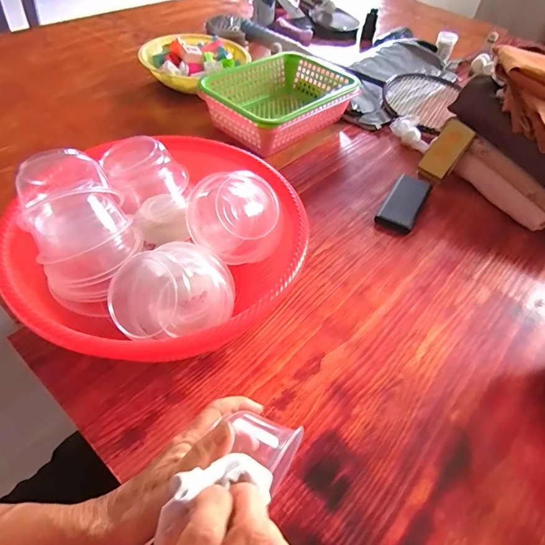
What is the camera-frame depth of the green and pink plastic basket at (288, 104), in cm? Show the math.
Edge pixels: (220, 130), (343, 69)
Physical size across the view ≈ 29.4 cm
Apparent size = √((343 − 220)² + (130 − 69)²) = 137 px
Focal length ≈ 380 px
Depth = focal length × physical size ÷ apparent size = 380 × 29.4 ÷ 137 = 81.5 cm
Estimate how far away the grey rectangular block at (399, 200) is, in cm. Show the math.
Edge pixels: (415, 177), (390, 229)
Physical size across the view ≈ 10.4 cm
Apparent size = √((415 − 390)² + (229 − 177)²) = 58 px
Depth = focal length × physical size ÷ apparent size = 380 × 10.4 ÷ 58 = 68.1 cm
